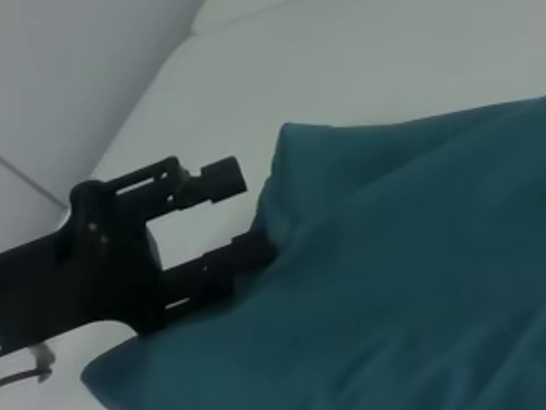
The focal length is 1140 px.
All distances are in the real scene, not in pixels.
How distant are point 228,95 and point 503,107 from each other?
0.348 metres

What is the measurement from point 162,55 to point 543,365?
0.713 metres

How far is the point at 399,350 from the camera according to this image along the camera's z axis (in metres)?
0.454

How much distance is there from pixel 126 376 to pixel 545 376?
250 mm

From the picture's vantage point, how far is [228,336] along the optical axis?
21.07 inches

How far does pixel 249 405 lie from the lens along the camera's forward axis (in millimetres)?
501

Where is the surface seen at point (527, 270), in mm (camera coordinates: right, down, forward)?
(96, 24, 435)

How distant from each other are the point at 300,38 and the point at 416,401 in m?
0.408

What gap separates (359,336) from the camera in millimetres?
480

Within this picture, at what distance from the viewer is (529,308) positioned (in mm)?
418

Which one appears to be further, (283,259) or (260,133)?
(260,133)

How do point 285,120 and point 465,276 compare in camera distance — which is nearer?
point 465,276

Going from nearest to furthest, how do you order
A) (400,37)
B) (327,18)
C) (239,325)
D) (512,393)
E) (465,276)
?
(512,393)
(465,276)
(239,325)
(400,37)
(327,18)

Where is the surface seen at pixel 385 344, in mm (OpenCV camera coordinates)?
(45, 56, 462)

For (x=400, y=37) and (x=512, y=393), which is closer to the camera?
(x=512, y=393)

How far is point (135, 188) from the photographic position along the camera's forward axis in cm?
54.4

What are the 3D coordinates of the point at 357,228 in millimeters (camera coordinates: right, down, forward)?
(39, 11, 527)

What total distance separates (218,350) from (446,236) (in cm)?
12.3

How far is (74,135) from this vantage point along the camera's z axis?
3.315 ft

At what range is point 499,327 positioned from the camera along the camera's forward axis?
42.2cm

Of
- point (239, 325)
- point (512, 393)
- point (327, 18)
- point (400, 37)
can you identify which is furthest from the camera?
point (327, 18)

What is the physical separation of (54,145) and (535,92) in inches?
22.61

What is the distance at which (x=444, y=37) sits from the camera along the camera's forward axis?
62.2cm
